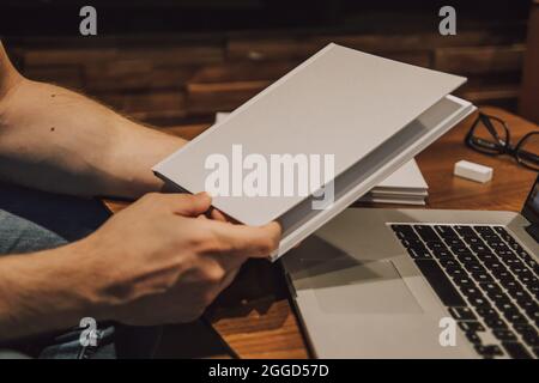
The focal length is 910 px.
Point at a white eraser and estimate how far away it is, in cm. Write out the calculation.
Pixel: (473, 171)
Edges: (455, 166), (491, 176)
Apparent size = √((491 − 455)² + (176 − 166)²) = 37 px
Real size ≈ 4.0 cm
Depth = focal length × real size ÷ apparent size = 910 × 4.0 ÷ 37 = 98.4 cm
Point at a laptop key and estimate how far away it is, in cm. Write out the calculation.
Pixel: (440, 283)
Edges: (421, 260), (459, 305)
Apparent size = √((459 − 421)² + (305 − 260)²) = 59 px
Real size ≈ 4.8 cm
Depth = focal length × real size ÷ apparent size = 910 × 4.8 ÷ 59 = 74.0 cm
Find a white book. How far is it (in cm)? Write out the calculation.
Pixel: (323, 126)
Edges: (177, 188), (462, 80)
Apparent size = √((462 − 177)² + (188 − 80)²) = 305 px
Real size ≈ 26.0 cm
Depth = focal length × real size ÷ apparent size = 910 × 26.0 ÷ 305 = 77.6 cm
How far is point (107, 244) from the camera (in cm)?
71.6
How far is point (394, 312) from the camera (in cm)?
70.9
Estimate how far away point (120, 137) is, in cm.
94.4
